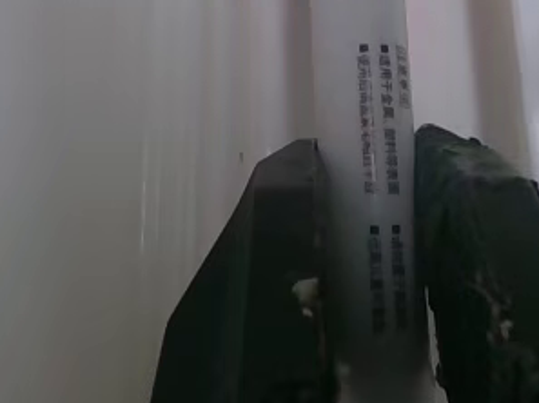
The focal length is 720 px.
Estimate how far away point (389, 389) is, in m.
0.082
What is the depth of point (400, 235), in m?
0.086
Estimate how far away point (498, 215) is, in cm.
7.1
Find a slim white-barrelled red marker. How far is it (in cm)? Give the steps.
Position in the image: (358, 40)
Edges: (322, 152), (415, 147)
Size in pixels = sqrt((415 - 322)^2 + (152 - 147)^2) = 93 px
True size: about 1.2 cm
Distance = focal length * true size / size in pixels = 720 * 1.2 / 93 = 9.3 cm
